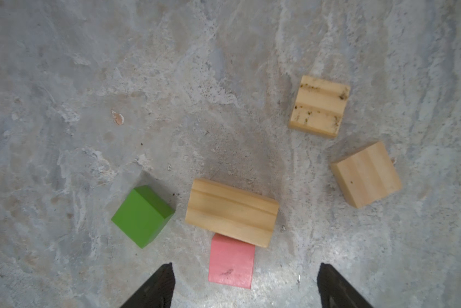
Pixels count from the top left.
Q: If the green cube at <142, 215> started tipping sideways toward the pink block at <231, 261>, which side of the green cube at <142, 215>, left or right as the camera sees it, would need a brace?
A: right
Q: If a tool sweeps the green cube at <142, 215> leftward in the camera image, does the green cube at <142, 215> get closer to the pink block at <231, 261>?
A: no
